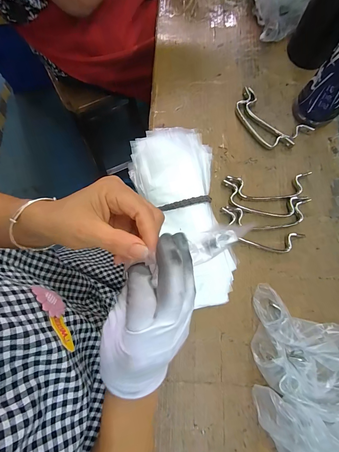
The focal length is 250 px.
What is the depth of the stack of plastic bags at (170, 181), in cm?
38.2
